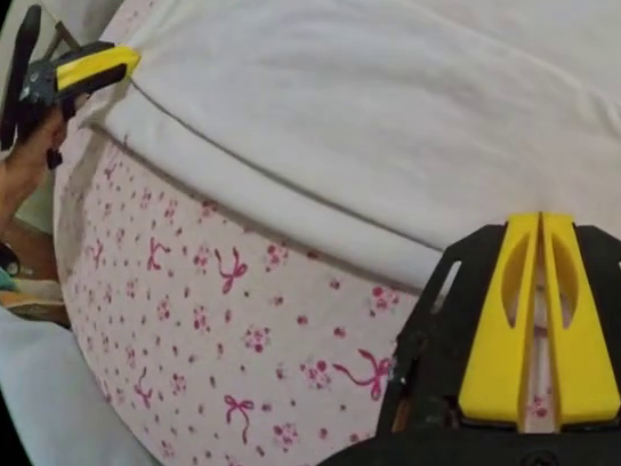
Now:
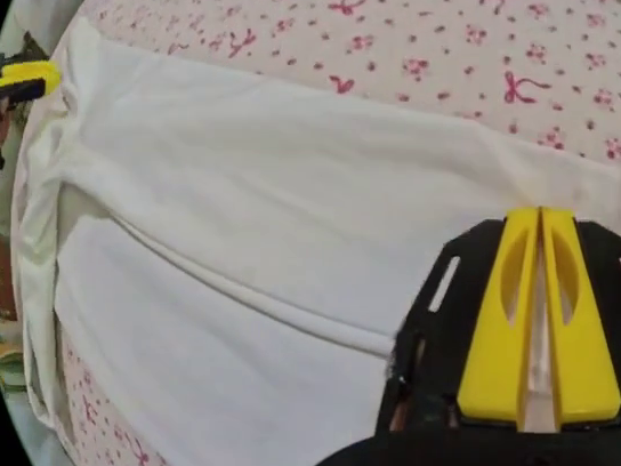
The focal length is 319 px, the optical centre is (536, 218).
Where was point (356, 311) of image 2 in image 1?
[549, 73]
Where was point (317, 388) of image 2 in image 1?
[521, 118]
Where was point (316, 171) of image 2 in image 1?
[506, 7]
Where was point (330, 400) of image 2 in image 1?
[532, 125]
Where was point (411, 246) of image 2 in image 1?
[580, 44]
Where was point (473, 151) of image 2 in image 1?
[605, 7]
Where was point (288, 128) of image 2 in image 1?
out of view
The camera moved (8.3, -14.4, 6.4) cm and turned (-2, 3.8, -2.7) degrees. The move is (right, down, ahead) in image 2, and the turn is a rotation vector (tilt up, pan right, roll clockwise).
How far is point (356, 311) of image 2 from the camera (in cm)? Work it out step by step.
Match in image 1: (549, 73)
Lens distortion: too large to triangulate
Depth by eye ≈ 13.1 cm
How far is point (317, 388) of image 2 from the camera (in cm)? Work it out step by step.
Match in image 1: (521, 118)
Lens distortion: too large to triangulate
Depth by eye ≈ 11.5 cm
